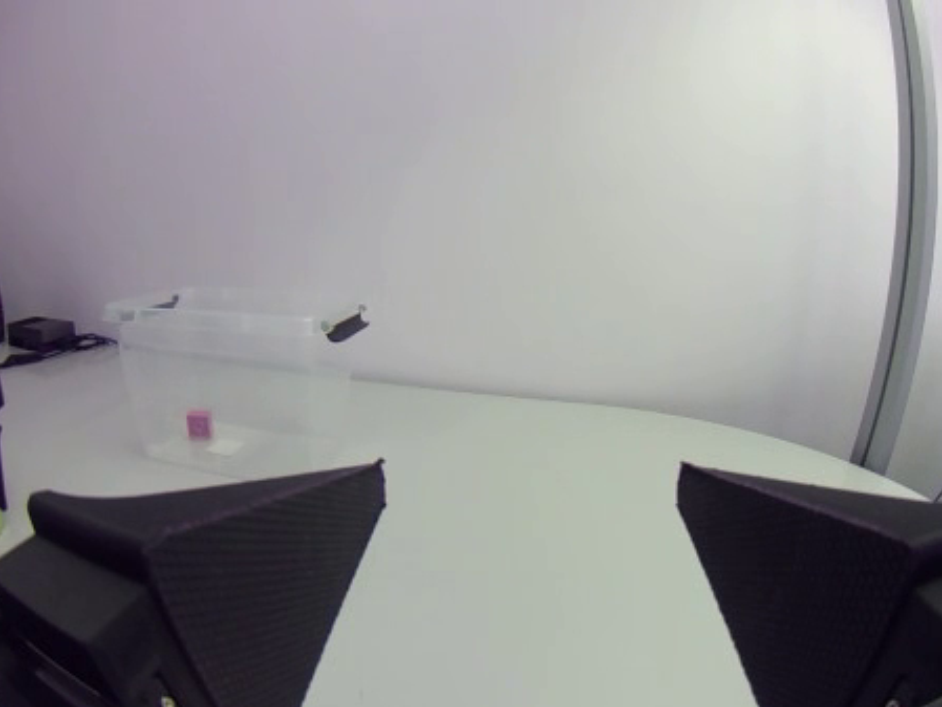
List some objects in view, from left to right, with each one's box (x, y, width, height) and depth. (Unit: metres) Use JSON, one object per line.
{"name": "clear plastic bin", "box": [105, 287, 258, 191], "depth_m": 0.383}
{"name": "pink cube", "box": [187, 409, 25, 32], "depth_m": 0.394}

